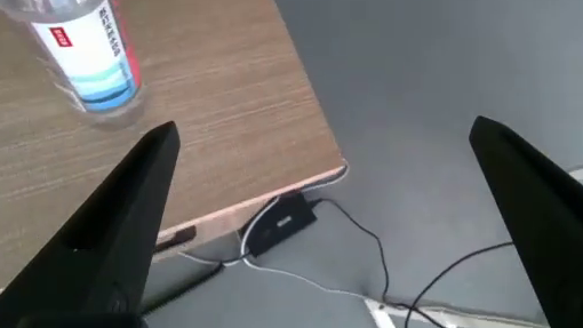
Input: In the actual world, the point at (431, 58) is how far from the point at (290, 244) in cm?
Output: Around 81.7 cm
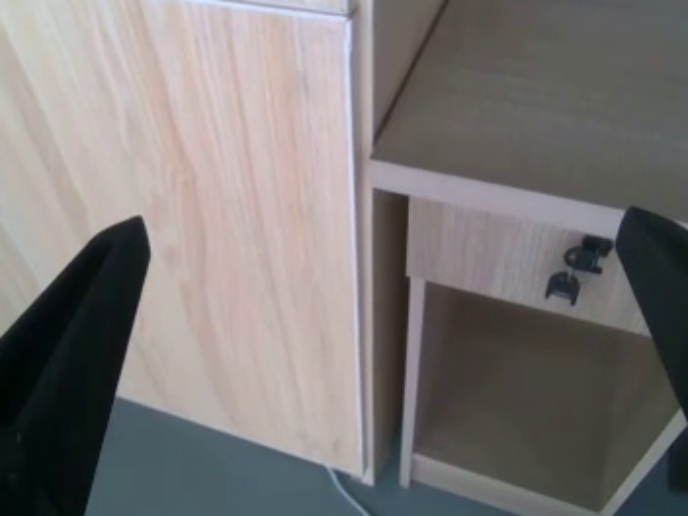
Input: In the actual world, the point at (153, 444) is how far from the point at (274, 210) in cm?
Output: Around 63.6 cm
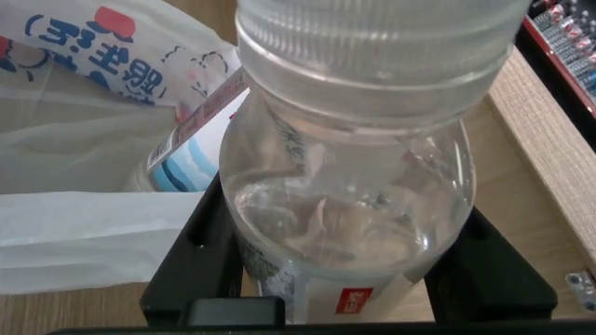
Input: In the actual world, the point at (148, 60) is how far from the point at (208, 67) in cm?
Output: Around 5.0 cm
